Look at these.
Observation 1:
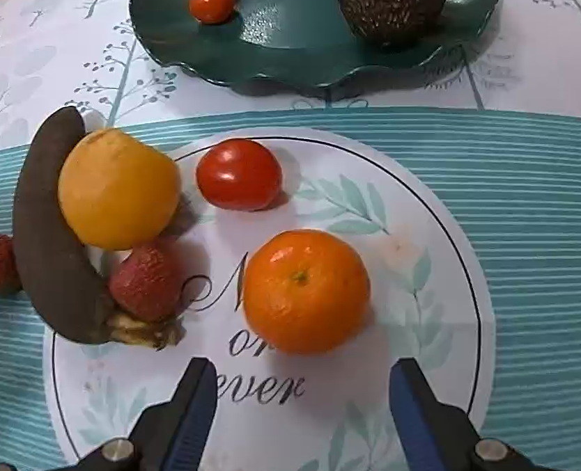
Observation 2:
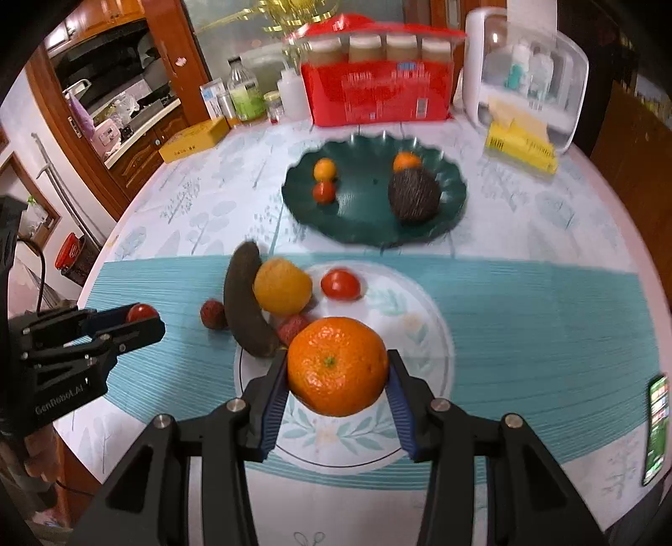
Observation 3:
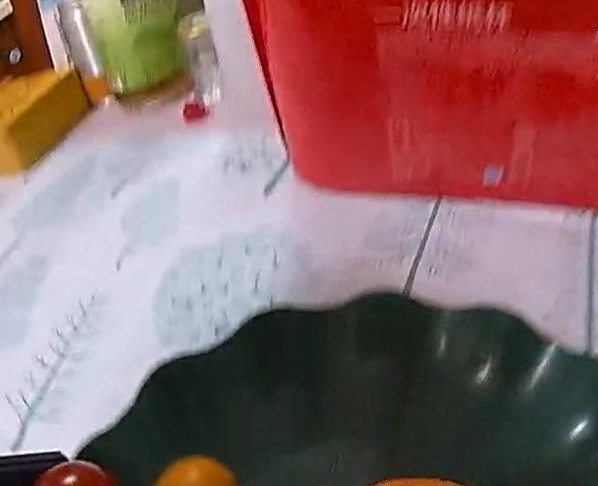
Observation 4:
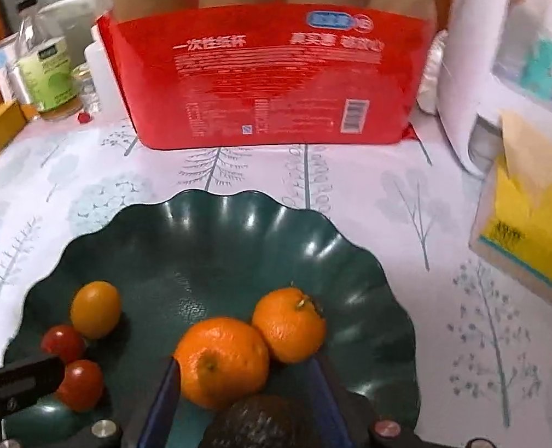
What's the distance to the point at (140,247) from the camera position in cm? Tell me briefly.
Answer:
The point at (140,247) sits about 21.9 cm away.
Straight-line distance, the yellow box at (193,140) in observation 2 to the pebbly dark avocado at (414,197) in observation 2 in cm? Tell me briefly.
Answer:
The distance is about 55.6 cm.
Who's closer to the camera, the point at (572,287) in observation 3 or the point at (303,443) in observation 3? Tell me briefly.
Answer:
The point at (303,443) in observation 3, I think.
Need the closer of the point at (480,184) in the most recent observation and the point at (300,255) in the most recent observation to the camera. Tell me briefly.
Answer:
Should be the point at (300,255) in the most recent observation.
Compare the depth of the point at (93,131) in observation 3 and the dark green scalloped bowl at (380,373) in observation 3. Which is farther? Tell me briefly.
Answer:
It would be the point at (93,131) in observation 3.
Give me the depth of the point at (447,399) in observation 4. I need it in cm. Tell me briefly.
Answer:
Estimated at 16.4 cm.
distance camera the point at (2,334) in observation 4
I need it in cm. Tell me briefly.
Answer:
Roughly 17.8 cm from the viewpoint.
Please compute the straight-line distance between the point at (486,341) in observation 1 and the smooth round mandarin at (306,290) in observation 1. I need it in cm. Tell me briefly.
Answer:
About 7.9 cm.
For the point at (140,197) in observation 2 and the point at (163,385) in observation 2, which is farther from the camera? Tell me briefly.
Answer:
The point at (140,197) in observation 2 is further.
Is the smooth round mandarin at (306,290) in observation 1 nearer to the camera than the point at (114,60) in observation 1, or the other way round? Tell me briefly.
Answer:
The smooth round mandarin at (306,290) in observation 1, by the look of it.
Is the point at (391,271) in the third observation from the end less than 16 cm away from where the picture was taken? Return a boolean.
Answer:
False
